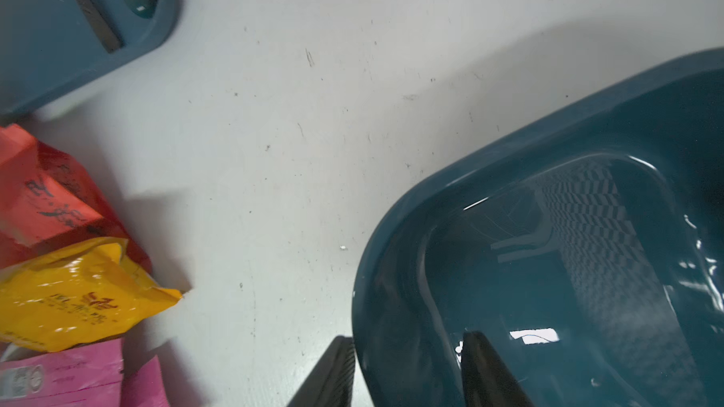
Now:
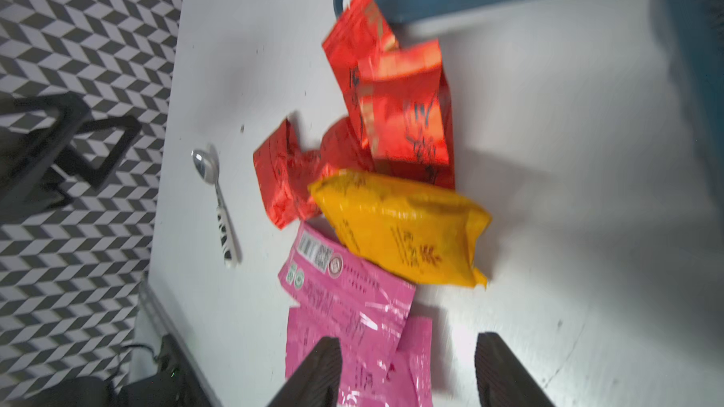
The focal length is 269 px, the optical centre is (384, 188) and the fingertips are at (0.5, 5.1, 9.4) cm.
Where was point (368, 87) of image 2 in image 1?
out of view
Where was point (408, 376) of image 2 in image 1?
out of view
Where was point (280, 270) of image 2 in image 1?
out of view
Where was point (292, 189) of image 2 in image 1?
out of view
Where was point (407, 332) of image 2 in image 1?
[136, 383]
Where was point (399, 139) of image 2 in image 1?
[38, 219]
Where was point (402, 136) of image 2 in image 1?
[38, 215]
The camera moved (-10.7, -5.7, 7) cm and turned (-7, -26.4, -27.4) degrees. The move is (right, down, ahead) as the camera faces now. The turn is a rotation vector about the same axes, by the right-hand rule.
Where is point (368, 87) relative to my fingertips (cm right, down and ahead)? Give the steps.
Same point in image 1: out of view, so can't triangulate
Depth: about 16.5 cm
Right of the camera: about -1.0 cm
Down from the camera: about -5.8 cm
From the fingertips = (right, down, depth) - fingertips = (-1.0, -5.8, 16.5) - (0.5, 5.1, 9.4) = (-1.5, -10.9, 7.1) cm
If I closed now, would that point be between the fingertips? no
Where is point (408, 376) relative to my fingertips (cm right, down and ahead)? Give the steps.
Same point in image 1: out of view, so can't triangulate
Depth: about 16.8 cm
Right of the camera: about 1.4 cm
Down from the camera: about 11.0 cm
From the fingertips = (right, down, depth) - fingertips = (1.4, 11.0, 16.8) - (0.5, 5.1, 9.4) = (0.9, 5.9, 7.4) cm
If I closed now, would that point be between the fingertips? no
